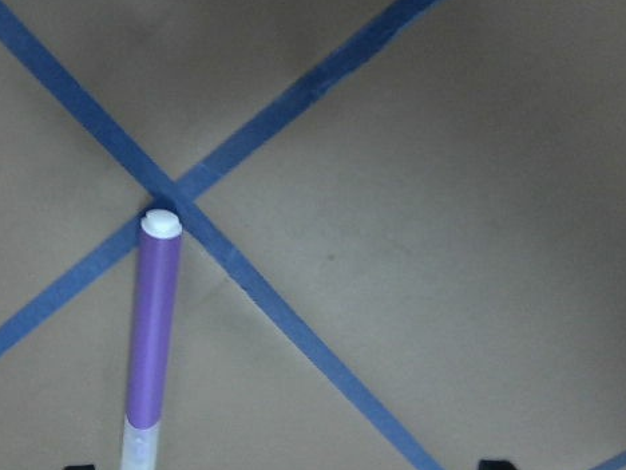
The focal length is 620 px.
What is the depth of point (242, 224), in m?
0.240
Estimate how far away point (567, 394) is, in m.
0.280
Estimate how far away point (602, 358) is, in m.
0.271
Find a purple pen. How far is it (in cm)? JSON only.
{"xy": [161, 230], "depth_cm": 22.6}
